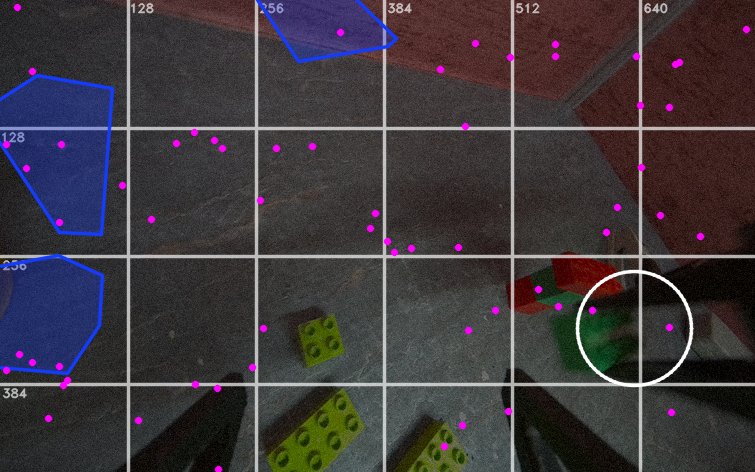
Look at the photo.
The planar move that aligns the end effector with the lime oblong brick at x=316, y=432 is 4 cm to the left and 12 cm down.
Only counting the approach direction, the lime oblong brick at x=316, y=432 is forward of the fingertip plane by 5 cm.
